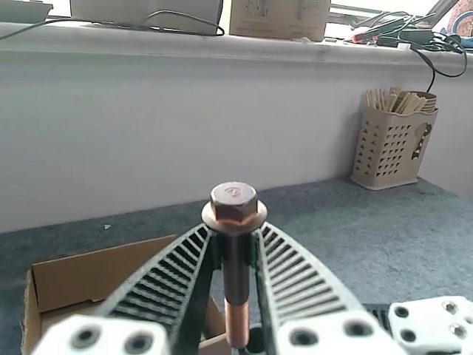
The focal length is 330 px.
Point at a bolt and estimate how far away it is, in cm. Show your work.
Pixel: (233, 200)
Opposite edges: (211, 202), (257, 202)
Span in pixels = 257 − 211 = 46 px
Physical span ≈ 1.7 cm
Distance = focal length × physical span ÷ span in pixels = 330 × 1.7 ÷ 46 = 12.2 cm
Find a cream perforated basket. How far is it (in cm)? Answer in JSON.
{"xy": [393, 140], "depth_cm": 64.7}
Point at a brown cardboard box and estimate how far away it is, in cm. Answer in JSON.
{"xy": [66, 286], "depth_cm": 34.2}
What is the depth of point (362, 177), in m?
0.70
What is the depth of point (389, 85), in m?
0.67
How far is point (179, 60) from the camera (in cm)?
46.5
